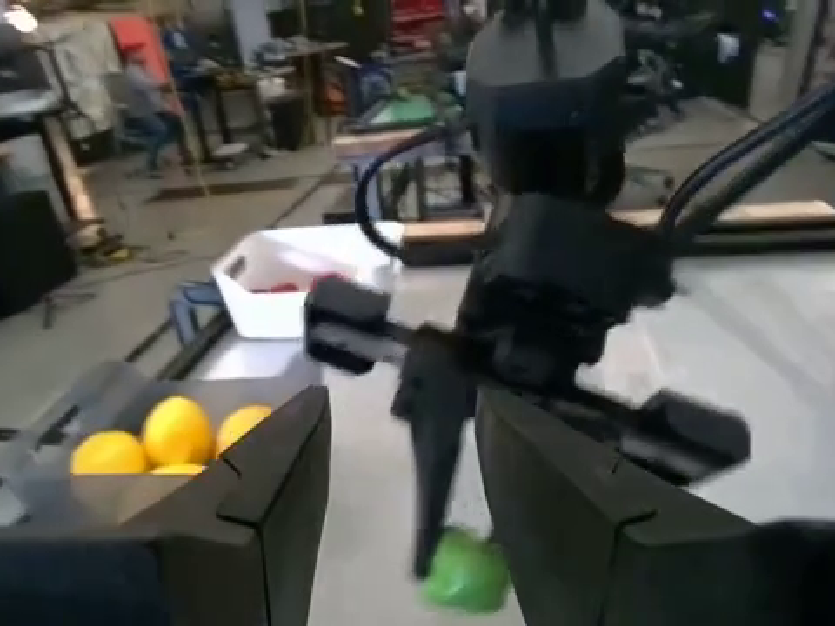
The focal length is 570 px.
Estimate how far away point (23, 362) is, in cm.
260.8
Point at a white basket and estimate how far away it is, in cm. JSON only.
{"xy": [282, 254], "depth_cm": 70.8}
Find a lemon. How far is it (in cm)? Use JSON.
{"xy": [178, 437], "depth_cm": 40.5}
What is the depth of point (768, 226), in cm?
65.4
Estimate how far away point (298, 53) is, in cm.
502.9
